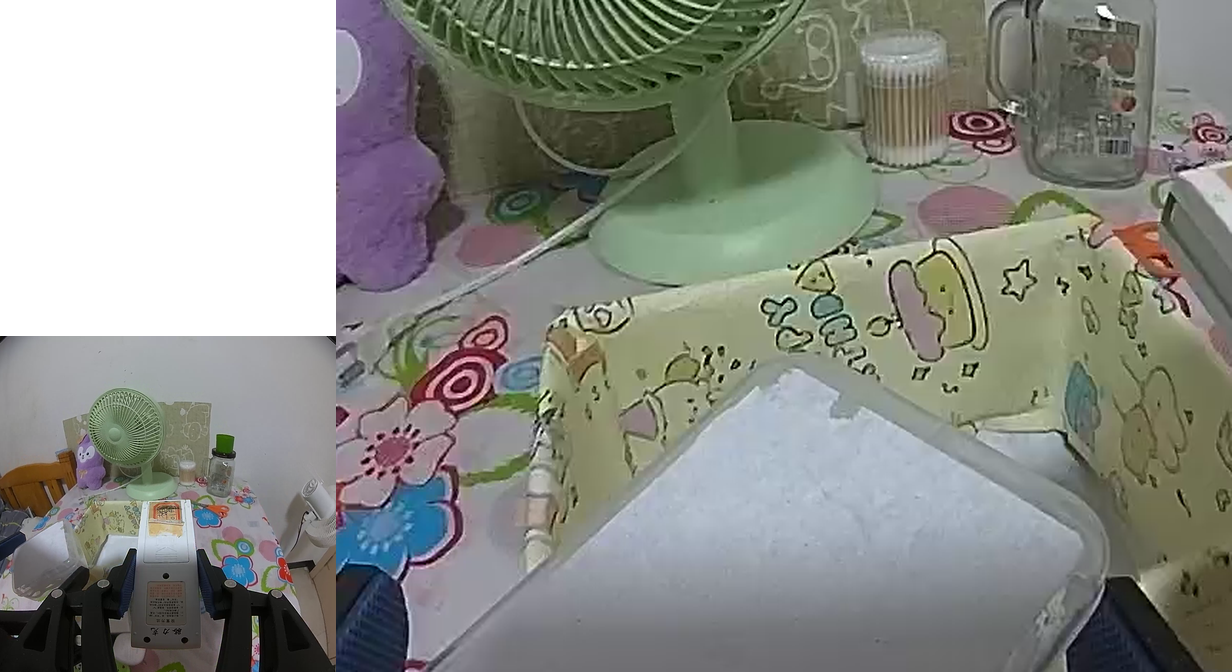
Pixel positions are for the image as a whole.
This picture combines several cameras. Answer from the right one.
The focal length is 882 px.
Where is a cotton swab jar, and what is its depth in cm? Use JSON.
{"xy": [903, 99], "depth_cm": 52.1}
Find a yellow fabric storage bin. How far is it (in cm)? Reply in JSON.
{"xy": [1182, 378], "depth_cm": 23.8}
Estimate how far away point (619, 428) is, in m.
0.305
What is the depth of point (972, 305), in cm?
30.1
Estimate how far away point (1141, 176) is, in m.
0.487
